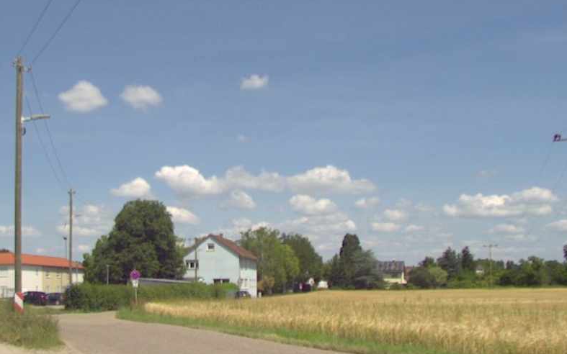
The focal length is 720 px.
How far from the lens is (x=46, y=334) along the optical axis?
1799 cm

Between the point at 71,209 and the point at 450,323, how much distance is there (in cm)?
4198

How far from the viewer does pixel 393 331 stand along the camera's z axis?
53.2ft

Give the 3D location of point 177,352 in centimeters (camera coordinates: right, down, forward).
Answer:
(-222, 359, 1479)

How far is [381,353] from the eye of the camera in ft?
45.5

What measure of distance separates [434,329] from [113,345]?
7.46 meters

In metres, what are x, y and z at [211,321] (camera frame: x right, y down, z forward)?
(-2.76, 5.39, 27.19)

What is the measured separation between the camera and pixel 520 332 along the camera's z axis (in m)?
13.6

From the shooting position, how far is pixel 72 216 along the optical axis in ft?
177

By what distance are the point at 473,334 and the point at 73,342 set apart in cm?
1014

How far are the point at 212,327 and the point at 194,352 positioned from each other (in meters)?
8.61

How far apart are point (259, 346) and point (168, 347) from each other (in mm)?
2126

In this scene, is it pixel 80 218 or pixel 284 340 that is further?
pixel 80 218

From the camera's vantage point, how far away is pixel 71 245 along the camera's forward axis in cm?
5353

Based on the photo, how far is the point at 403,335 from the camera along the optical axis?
16.0m

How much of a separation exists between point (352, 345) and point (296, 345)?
1804 mm

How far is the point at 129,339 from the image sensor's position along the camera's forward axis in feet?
60.4

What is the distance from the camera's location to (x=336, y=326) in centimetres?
1804

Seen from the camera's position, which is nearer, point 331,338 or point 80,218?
point 331,338

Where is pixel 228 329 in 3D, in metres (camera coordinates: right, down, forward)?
(-1.70, 4.56, 21.96)
